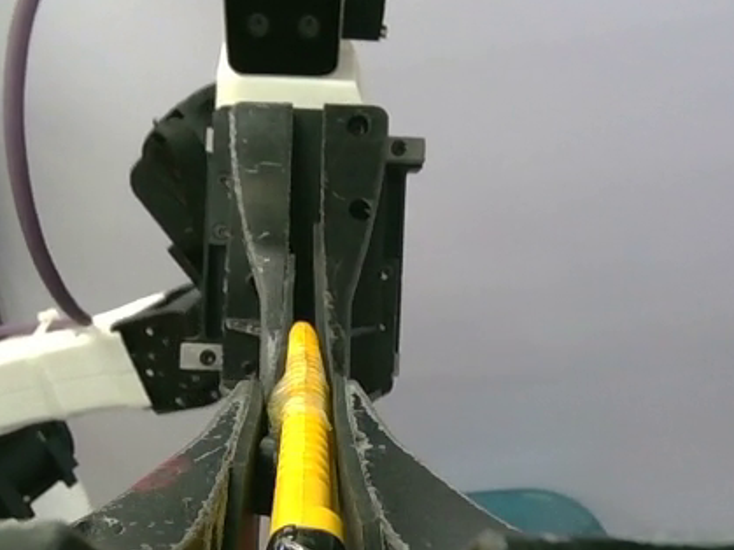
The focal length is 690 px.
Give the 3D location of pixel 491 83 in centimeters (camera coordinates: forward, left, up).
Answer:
(68.3, -12.0, 18.6)

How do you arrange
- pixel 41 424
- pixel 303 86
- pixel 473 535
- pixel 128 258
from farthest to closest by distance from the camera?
pixel 128 258 > pixel 41 424 > pixel 303 86 > pixel 473 535

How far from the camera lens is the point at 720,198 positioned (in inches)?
28.01

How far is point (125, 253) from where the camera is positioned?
733 millimetres

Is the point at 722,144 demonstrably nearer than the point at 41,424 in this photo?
No

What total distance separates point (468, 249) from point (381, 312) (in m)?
0.504

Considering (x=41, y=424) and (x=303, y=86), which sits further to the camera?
(x=41, y=424)

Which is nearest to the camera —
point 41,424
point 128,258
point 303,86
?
point 303,86

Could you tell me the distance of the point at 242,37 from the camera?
0.246m

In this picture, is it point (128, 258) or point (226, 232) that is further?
point (128, 258)

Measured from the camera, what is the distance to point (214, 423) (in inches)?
4.83

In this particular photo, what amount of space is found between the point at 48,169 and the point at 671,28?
633 millimetres

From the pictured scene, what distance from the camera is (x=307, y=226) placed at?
0.712 feet

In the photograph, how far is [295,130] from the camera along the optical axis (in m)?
0.235

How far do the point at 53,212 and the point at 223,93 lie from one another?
54.6 cm

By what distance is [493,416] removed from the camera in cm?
79.2

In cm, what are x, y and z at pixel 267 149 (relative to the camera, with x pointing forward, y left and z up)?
(22.6, 3.3, 4.1)

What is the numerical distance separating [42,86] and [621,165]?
589 millimetres

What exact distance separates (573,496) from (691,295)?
271mm

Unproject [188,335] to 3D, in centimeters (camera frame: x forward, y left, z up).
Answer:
(33.6, 8.9, -3.0)

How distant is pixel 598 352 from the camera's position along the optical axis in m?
0.765

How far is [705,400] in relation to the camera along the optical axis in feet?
2.555

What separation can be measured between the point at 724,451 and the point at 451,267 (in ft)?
1.259
